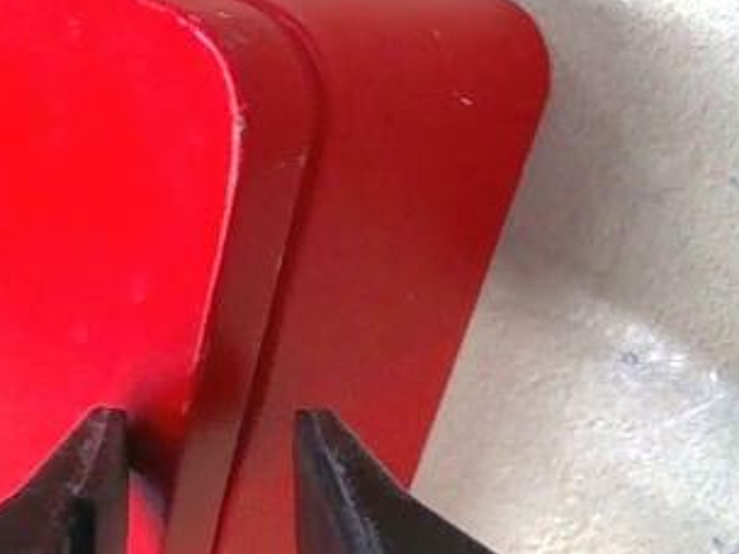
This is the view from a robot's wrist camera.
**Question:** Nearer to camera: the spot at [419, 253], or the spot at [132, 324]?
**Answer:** The spot at [132, 324].

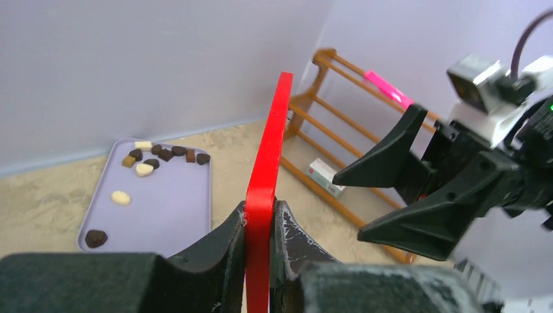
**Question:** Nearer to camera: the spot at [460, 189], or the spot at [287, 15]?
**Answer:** The spot at [460, 189].

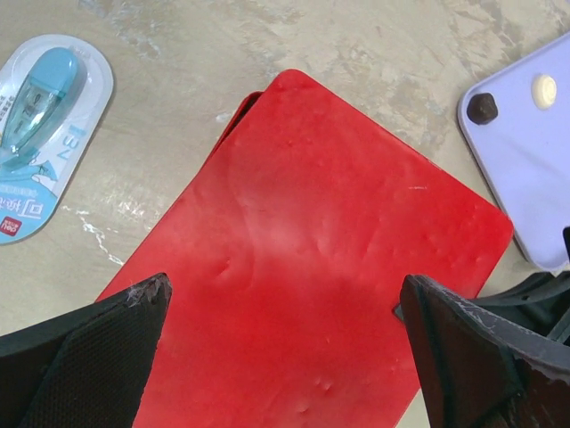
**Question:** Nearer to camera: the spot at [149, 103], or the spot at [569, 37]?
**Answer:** The spot at [149, 103].

